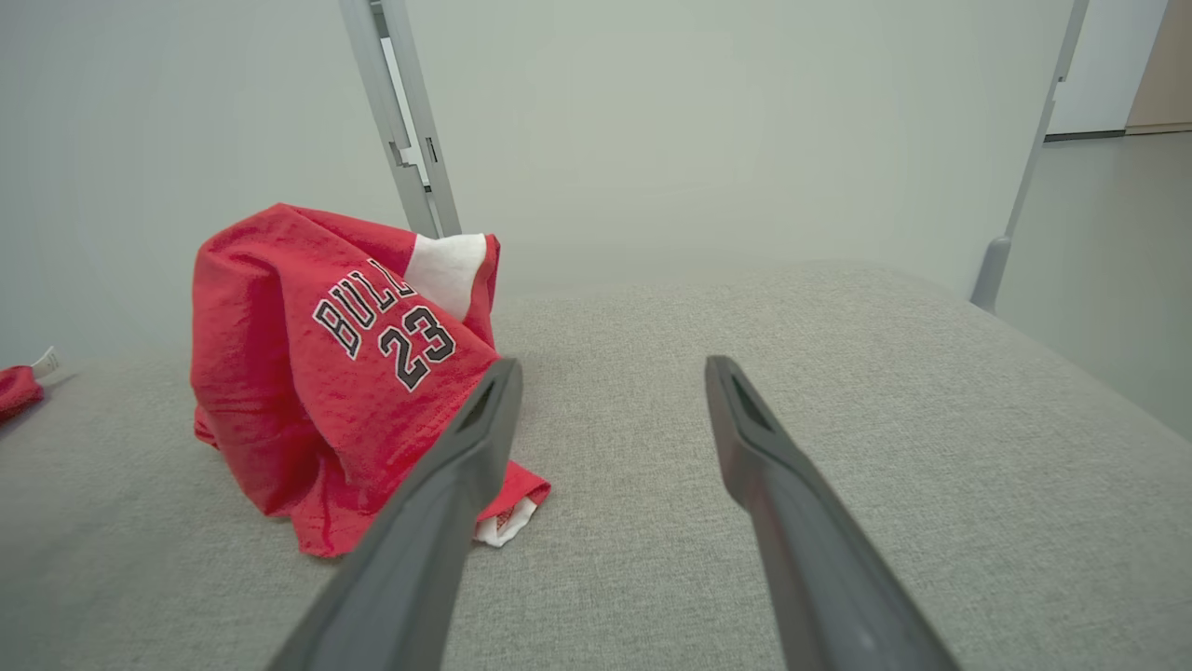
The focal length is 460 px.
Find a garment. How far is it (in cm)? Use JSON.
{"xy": [345, 352], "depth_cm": 20.3}
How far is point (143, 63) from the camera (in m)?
0.595
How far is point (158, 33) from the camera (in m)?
0.579
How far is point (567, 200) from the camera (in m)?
0.728
